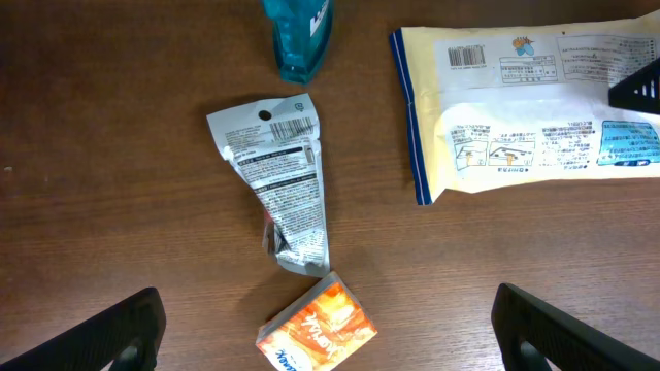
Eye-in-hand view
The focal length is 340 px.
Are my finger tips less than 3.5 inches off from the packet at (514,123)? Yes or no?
no
